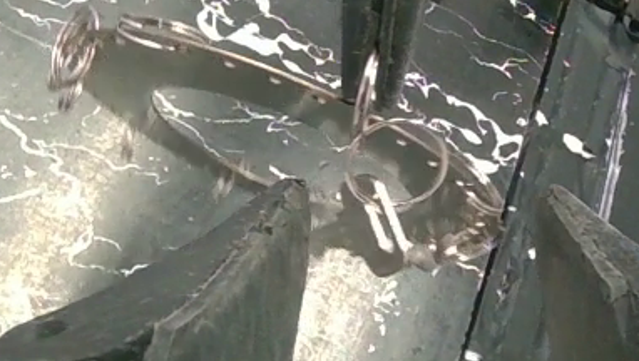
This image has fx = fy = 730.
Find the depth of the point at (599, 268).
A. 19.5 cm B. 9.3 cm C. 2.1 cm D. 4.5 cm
B

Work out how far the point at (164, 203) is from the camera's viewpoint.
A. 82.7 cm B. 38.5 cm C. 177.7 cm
B

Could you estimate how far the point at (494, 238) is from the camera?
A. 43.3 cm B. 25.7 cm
A

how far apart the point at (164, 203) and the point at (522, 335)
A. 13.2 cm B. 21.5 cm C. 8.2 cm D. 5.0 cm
B

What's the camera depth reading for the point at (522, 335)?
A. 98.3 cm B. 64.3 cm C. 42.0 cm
C

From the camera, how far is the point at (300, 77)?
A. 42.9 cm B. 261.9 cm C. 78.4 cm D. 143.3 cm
A

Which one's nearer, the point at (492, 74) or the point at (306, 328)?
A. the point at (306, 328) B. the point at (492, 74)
A

